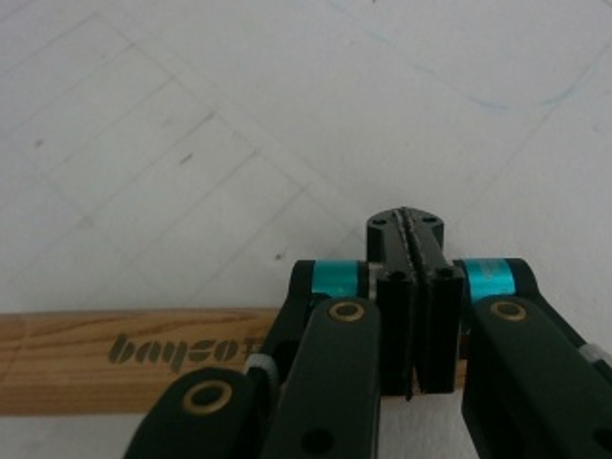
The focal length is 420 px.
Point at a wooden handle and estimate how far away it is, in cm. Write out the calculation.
Location: (46, 362)
Edges: (113, 313), (115, 412)
Apparent size = sqrt((115 - 113)**2 + (412 - 313)**2) = 99 px
Physical size ~ 2.3 cm
Distance from the camera = focal length * physical size / apparent size = 420 * 2.3 / 99 = 9.8 cm
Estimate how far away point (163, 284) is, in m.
0.11
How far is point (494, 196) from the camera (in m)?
0.12
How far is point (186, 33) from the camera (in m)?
0.14
